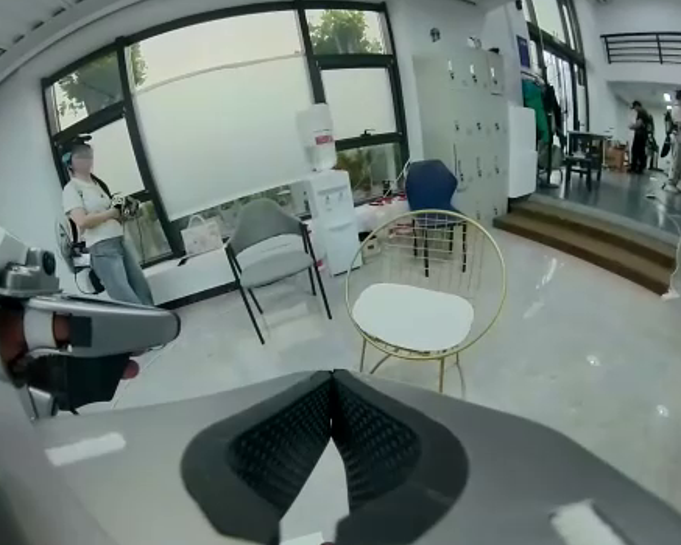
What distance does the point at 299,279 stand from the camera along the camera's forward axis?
201.9cm

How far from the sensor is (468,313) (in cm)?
70.9

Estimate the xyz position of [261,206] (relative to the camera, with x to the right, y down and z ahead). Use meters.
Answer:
(-0.521, -0.432, 1.461)

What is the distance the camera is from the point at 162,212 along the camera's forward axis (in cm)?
181.8

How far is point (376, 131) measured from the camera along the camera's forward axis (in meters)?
2.208

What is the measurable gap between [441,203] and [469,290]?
77.0cm

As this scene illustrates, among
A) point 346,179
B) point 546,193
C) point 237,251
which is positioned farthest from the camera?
point 546,193

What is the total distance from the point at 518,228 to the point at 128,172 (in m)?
3.766

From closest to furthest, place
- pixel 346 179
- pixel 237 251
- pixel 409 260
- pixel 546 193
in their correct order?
pixel 237 251
pixel 346 179
pixel 409 260
pixel 546 193

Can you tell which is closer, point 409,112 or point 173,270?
point 173,270

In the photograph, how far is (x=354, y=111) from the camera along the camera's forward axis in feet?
6.724

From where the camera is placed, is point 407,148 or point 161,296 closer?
point 161,296

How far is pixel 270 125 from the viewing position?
186.1 cm

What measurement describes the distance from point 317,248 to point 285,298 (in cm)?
46.5

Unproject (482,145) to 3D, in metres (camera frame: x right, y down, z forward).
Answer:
(1.348, -1.182, 1.861)

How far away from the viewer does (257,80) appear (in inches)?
64.92

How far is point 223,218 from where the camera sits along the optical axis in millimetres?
2094

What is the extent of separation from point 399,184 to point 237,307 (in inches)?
84.10

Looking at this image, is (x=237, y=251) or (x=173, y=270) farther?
(x=173, y=270)

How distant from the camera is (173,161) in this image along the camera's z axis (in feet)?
5.597

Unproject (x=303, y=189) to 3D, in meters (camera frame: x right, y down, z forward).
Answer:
(-0.380, -0.848, 2.290)

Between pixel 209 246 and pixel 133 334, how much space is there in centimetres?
219.6

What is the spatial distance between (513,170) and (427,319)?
95.43 inches
